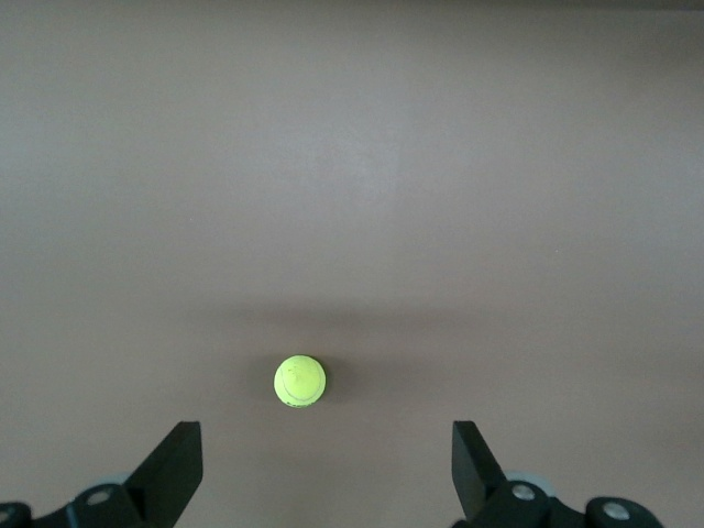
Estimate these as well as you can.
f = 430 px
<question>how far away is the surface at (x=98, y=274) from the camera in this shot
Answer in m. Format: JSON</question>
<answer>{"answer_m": 0.571}</answer>
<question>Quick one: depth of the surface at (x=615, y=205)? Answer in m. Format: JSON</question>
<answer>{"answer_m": 0.562}</answer>
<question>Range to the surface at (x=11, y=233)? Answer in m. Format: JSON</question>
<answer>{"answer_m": 0.565}</answer>
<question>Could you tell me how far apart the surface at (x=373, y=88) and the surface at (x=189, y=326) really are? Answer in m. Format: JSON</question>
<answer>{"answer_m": 0.398}</answer>
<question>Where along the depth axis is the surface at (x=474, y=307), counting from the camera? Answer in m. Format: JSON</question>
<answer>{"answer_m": 0.576}</answer>
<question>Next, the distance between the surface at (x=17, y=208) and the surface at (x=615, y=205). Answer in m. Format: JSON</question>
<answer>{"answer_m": 0.795}</answer>
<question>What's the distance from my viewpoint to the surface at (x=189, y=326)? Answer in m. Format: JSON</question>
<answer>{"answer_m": 0.578}</answer>
